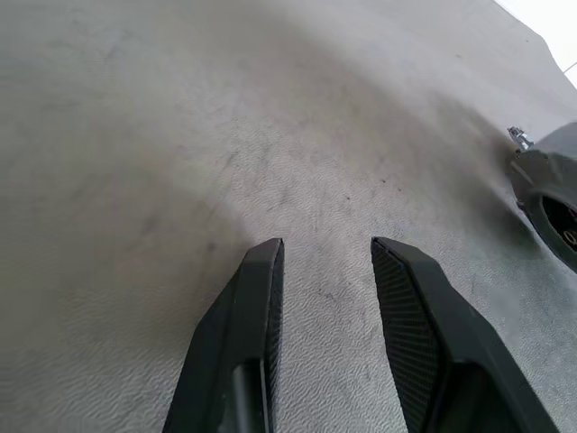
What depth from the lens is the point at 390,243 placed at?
10.2cm

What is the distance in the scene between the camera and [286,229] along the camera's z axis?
116 millimetres

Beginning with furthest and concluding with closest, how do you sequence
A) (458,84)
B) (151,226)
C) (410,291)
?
1. (458,84)
2. (151,226)
3. (410,291)

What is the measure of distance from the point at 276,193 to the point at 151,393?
7.0cm

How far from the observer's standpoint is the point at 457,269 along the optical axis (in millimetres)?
159

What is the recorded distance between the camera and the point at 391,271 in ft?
0.301

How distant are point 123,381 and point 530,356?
0.517 feet

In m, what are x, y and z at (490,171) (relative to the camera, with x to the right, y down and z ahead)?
(0.120, -0.029, 0.208)

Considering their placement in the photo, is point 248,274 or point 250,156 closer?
point 248,274

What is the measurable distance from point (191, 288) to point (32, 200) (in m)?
0.044

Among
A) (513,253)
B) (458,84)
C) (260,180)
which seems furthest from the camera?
(458,84)

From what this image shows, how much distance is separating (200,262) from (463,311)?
0.212 feet

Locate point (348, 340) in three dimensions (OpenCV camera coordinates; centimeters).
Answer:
(1.8, 3.6, 10.6)

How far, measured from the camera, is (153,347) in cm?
8.2

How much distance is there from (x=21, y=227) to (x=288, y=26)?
0.162 meters

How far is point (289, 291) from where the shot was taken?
0.105 meters

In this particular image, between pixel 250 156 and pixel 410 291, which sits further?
pixel 250 156

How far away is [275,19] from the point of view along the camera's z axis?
0.186 metres

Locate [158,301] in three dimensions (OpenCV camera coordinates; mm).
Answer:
(-32, 20, 87)

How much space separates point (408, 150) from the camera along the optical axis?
0.596 feet

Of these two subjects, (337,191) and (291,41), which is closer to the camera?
(337,191)

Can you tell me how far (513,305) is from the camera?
158 millimetres

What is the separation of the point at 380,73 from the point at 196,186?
0.156 metres
